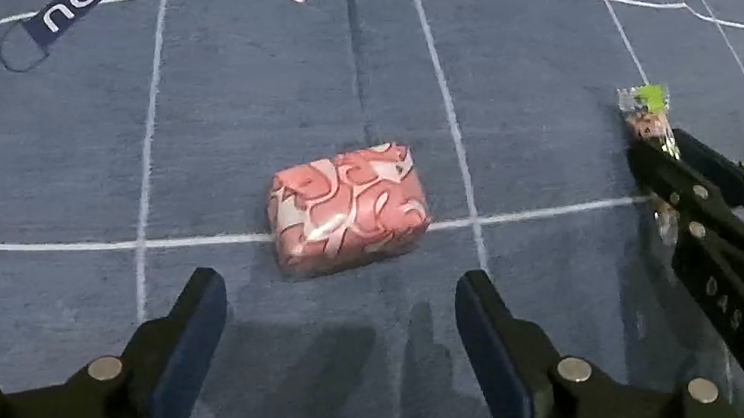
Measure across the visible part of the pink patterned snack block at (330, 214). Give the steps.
True size ≈ 5.1 cm
Edges: (271, 230), (423, 190)
Size in the image = √((423 - 271)² + (230 - 190)²) = 157 px
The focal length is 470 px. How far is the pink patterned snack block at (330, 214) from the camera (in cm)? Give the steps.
Depth = focal length × true size / size in the image = 470 × 5.1 / 157 = 15.3 cm
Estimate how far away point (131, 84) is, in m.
0.185
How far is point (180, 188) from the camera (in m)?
0.166
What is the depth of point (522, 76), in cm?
20.4
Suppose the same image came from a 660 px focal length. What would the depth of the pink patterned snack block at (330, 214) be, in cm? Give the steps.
Depth = focal length × true size / size in the image = 660 × 5.1 / 157 = 21.4 cm
